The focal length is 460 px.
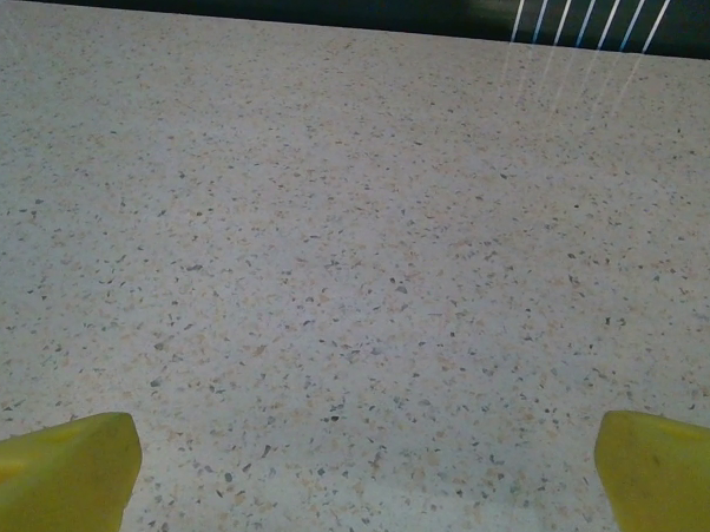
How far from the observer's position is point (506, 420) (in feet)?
0.587

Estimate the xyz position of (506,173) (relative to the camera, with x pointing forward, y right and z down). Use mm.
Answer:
(276, 91, -55)

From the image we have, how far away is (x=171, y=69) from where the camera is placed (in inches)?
13.91

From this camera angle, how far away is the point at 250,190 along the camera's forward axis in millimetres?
264

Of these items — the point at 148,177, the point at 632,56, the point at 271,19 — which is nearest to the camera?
the point at 148,177

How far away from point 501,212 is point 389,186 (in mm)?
64

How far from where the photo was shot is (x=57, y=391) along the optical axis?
18.5cm

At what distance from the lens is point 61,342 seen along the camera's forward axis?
7.84 inches

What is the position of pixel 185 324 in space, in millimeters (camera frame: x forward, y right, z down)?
(206, -75, 26)

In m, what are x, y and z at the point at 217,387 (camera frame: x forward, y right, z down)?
(0.187, -0.055, 0.049)

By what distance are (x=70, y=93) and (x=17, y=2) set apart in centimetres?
19.3

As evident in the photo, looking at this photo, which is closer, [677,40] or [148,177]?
[148,177]

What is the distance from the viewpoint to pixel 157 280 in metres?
0.222

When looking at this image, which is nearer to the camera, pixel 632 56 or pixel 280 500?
pixel 280 500

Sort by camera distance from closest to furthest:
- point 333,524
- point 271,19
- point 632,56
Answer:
point 333,524, point 632,56, point 271,19

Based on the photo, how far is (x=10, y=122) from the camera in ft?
1.004

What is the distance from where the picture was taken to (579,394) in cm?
18.6

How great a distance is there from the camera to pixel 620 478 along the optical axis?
3.38 inches

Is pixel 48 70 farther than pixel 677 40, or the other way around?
pixel 677 40

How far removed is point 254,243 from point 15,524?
180mm

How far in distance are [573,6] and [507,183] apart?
8.66 inches

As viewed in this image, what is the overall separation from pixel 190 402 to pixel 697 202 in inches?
11.38

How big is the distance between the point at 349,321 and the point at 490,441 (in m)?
0.076
